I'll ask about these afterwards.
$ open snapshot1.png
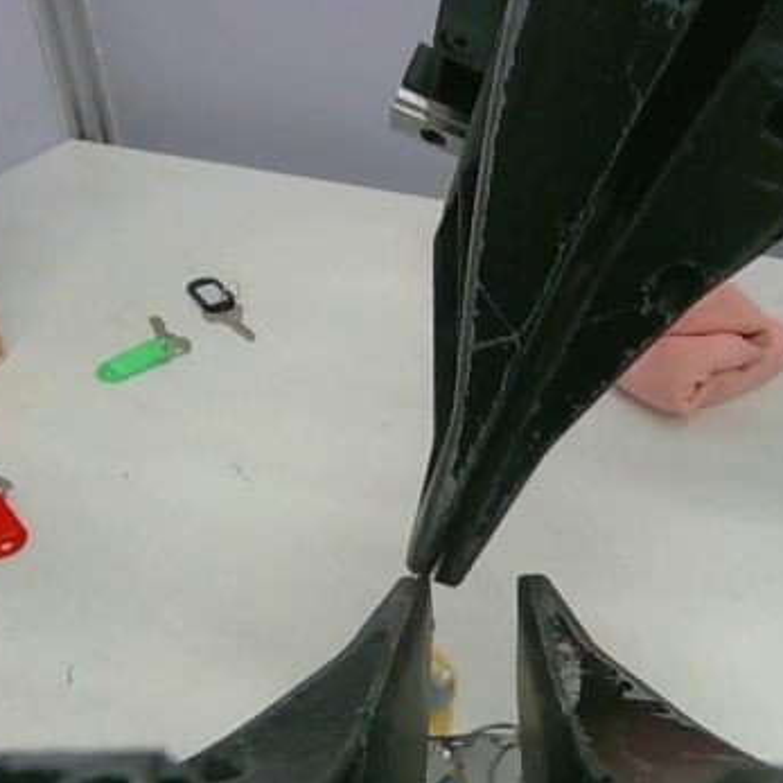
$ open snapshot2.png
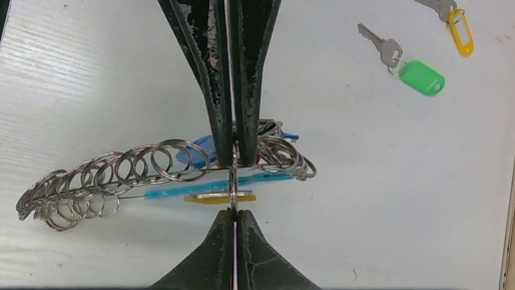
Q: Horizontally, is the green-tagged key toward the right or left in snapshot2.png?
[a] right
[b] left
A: [a]
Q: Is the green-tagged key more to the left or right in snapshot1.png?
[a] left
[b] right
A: [a]
